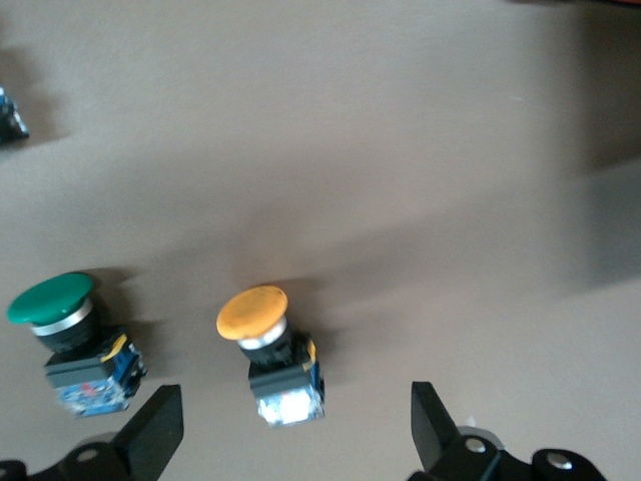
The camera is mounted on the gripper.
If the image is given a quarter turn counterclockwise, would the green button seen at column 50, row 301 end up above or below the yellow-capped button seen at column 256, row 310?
below
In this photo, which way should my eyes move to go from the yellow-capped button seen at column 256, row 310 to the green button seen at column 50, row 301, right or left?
left
